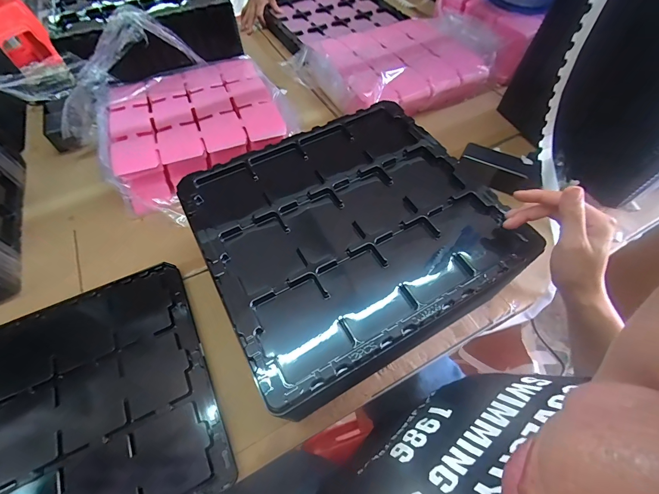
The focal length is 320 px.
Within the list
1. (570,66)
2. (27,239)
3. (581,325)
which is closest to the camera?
(581,325)

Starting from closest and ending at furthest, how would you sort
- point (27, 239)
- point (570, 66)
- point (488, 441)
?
point (488, 441) < point (570, 66) < point (27, 239)

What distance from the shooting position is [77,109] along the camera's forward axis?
2.165ft

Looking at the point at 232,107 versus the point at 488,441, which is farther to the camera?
the point at 232,107

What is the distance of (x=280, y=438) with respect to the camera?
0.428m

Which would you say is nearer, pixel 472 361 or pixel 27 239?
pixel 27 239

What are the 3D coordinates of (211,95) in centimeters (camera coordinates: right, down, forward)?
(-24.5, -31.6, 66.4)

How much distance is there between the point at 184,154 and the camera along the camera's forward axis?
1.908ft

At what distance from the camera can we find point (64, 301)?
1.645 feet

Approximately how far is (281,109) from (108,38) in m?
0.346

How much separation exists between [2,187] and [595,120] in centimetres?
106.1

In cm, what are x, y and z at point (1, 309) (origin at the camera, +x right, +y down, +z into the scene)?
(-50.8, 9.7, 49.3)

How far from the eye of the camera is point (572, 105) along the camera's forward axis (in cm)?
49.0

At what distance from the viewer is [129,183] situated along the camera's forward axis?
21.95 inches

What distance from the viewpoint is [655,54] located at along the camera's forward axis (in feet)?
1.392

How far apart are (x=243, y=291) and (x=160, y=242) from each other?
11.98 inches

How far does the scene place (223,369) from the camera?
1.510ft

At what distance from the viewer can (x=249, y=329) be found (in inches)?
13.38

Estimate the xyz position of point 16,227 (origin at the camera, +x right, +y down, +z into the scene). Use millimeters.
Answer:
(-575, -36, 584)

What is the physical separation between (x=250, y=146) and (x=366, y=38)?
44.7cm

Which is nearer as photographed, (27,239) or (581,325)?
(581,325)

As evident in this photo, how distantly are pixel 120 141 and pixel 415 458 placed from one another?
2.226 ft

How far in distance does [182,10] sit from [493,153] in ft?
2.292
